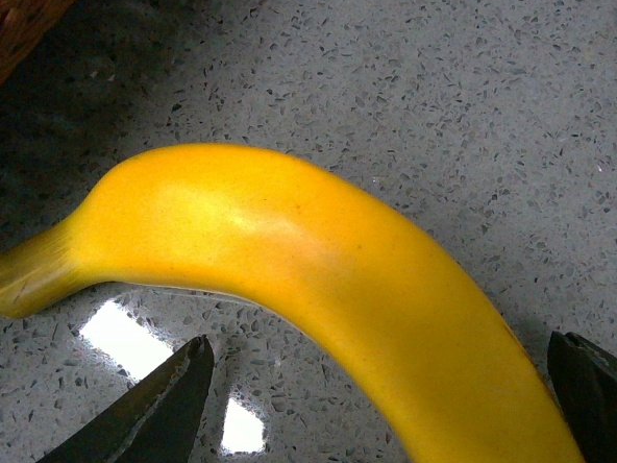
1. Is the basket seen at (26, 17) less than 200 millimetres away from the gripper tips or not? Reply YES or NO.
YES
2. What move do the gripper fingers need, in their own frame, to reach the banana seen at (255, 225)? No need to be exact.
left by 24 millimetres / up by 33 millimetres / back by 1 millimetre
